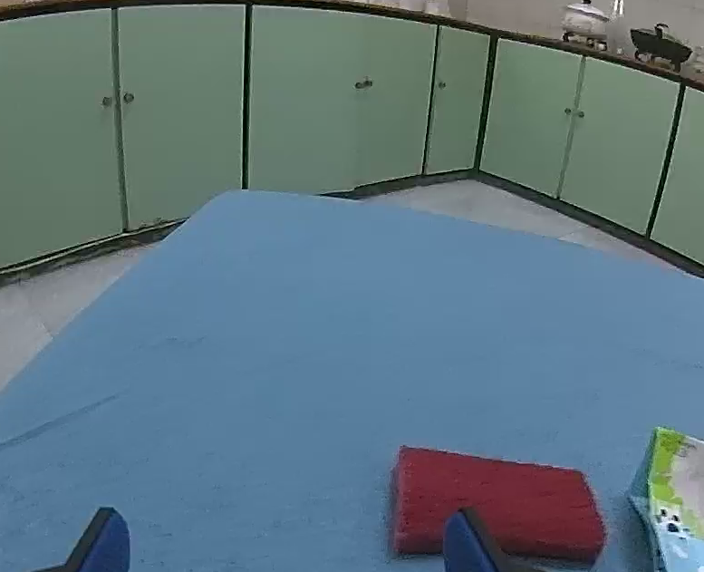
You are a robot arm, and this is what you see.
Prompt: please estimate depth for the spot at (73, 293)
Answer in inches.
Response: 54.5 inches.

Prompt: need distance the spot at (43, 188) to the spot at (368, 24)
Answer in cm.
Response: 127.0 centimetres.

